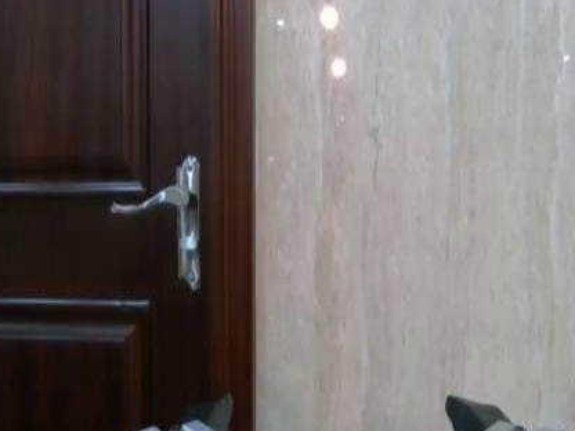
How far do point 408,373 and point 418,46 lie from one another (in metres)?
0.308

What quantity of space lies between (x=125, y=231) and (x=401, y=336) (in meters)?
0.433

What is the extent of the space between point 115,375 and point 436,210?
51.8cm

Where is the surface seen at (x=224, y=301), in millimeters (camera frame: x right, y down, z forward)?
(-77, 81, 563)

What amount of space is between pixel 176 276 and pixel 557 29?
1.886ft

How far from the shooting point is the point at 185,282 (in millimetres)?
689

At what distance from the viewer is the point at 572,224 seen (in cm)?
53.2

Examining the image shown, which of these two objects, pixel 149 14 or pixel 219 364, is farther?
pixel 149 14

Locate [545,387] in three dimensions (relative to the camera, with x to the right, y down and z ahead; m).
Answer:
(0.326, 0.162, 0.533)

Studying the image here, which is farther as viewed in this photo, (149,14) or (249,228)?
(149,14)

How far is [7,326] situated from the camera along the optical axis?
73.3 centimetres

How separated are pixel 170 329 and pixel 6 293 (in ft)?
0.890

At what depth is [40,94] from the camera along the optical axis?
0.731 m

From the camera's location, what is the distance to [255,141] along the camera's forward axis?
22.24 inches

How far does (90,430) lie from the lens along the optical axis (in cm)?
71.3

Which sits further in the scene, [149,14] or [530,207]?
[149,14]

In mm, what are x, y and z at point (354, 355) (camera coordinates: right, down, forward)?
(87, 134, 561)

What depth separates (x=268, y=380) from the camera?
574 millimetres

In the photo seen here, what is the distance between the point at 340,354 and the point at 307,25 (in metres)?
0.314

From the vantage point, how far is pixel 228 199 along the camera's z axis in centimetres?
56.6

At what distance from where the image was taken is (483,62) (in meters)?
0.547
